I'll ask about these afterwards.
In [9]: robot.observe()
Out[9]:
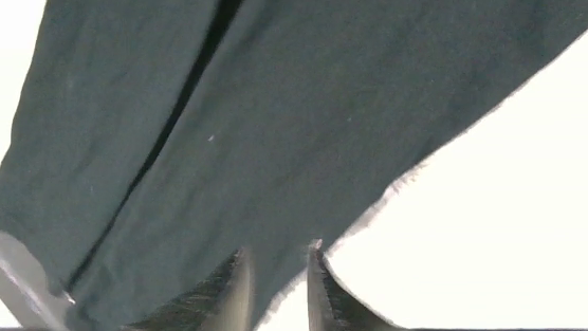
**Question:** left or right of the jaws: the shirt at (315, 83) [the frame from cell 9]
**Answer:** right

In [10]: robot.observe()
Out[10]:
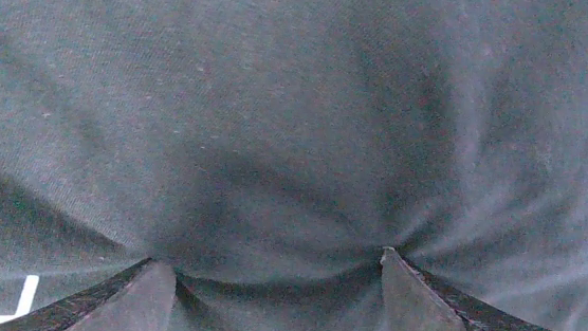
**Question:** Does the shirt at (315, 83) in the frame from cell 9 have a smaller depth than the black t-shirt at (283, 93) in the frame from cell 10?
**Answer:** no

